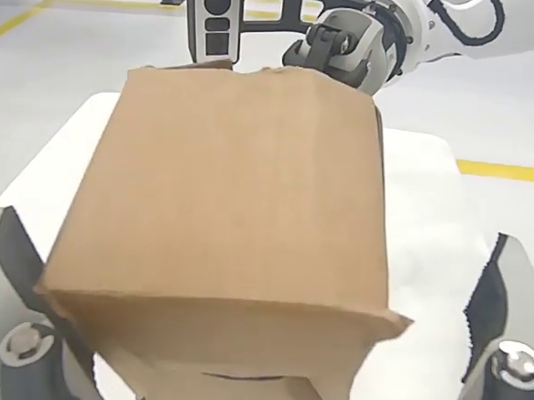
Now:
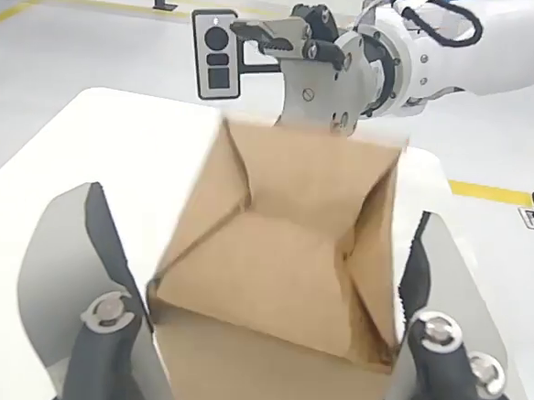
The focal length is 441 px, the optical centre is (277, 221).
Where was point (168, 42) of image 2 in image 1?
[176, 37]
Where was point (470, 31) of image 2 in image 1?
moved
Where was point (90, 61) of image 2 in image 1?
[101, 61]
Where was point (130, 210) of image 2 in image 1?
hidden
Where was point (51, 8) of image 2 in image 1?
[61, 10]
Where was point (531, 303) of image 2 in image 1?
out of view
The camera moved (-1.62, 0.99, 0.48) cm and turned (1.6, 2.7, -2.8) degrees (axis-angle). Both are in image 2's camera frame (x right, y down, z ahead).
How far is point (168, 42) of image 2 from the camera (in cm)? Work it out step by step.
Match in image 1: (176, 37)
Lens distortion: small
With the camera's turn undone = (176, 37) rotated by (-1.6, -2.7, 2.8) degrees = (164, 44)
Disparity in x = 164 - 168 = -4 px, too small to triangulate
Depth ≈ 253.1 cm
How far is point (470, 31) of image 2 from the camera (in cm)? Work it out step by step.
Match in image 1: it moved, so can't triangulate
Depth ≈ 31.3 cm
